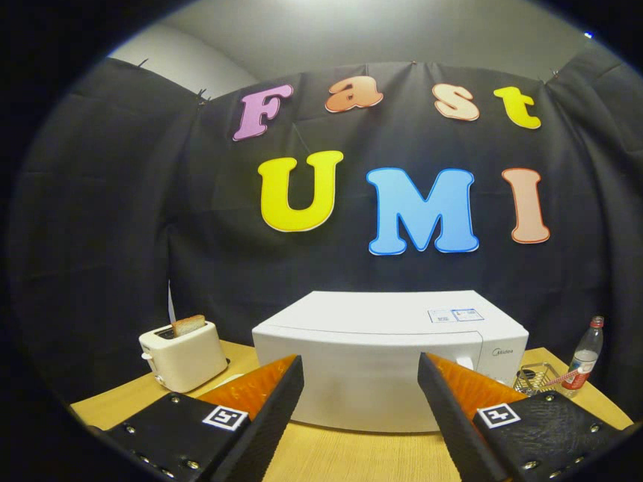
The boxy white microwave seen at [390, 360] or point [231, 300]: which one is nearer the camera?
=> the boxy white microwave seen at [390, 360]
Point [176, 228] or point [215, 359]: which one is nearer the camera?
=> point [215, 359]
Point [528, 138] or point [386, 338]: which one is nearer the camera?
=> point [386, 338]
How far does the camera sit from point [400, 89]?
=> about 74.8 centimetres
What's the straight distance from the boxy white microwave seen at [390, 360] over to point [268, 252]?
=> about 60.8 centimetres
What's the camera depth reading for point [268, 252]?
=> about 79.0 centimetres
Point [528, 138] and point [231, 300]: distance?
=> about 127.3 centimetres
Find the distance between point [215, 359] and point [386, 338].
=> about 48.9 centimetres
